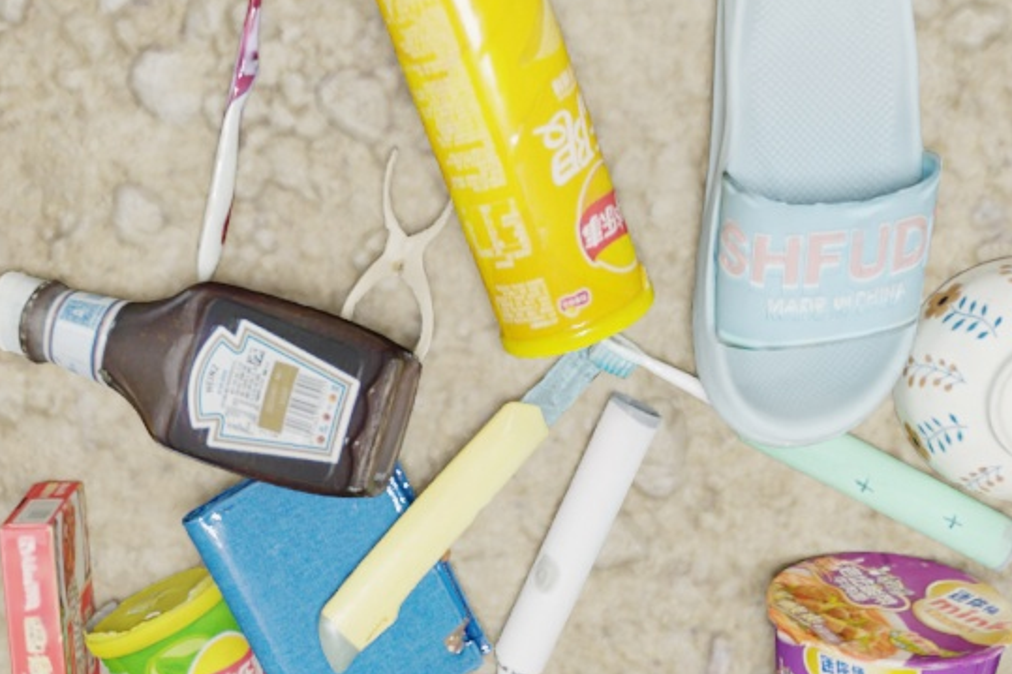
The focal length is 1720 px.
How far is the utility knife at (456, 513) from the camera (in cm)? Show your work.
Edge pixels: (585, 349), (325, 657)
Real size across the view ≈ 18.4 cm
Size in pixels = √((585 − 325)² + (657 − 349)²) = 403 px
Depth = focal length × real size / size in pixels = 1720 × 18.4 / 403 = 78.5 cm
